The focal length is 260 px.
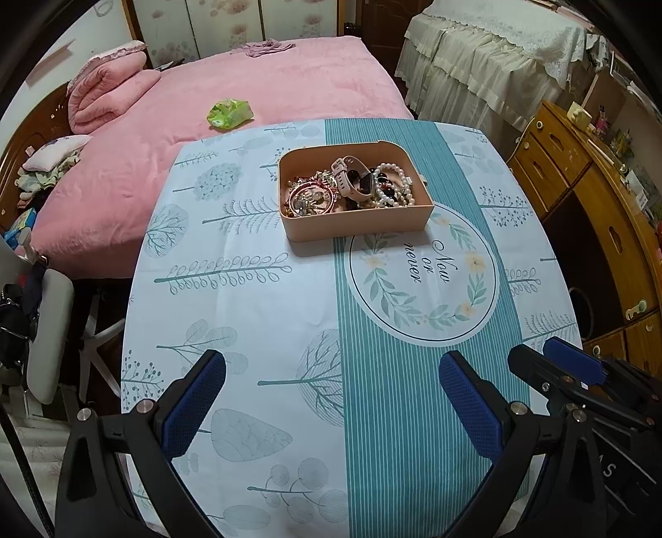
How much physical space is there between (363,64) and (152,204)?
107.5cm

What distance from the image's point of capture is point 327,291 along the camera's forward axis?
11.05 inches

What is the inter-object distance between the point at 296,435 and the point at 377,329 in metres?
0.140

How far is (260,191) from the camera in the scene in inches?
13.62

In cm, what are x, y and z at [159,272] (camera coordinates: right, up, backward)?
(-23.5, 1.1, -29.4)

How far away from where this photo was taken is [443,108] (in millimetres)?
1132

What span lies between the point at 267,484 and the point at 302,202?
333mm

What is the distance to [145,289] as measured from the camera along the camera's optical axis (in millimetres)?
284

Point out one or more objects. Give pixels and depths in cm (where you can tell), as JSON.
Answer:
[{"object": "green packet", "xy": [230, 113], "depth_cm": 58.6}, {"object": "pink bed", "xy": [248, 95], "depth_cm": 74.4}, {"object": "white pearl bracelet", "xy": [400, 193]}, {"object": "chair", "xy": [45, 339]}, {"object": "pink watch", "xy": [352, 179]}, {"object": "peach tray", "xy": [355, 225], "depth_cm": 29.1}]

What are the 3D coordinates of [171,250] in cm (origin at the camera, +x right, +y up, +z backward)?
(-22.2, 4.3, -30.8)

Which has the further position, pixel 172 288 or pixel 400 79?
pixel 400 79

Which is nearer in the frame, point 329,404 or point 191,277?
point 329,404

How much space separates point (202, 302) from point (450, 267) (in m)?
0.305

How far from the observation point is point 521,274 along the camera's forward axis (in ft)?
0.940

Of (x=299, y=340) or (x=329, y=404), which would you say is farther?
(x=299, y=340)

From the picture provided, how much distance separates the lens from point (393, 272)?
0.290 m

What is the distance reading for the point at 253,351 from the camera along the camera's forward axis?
9.97 inches

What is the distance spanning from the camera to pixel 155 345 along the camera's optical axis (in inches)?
9.95
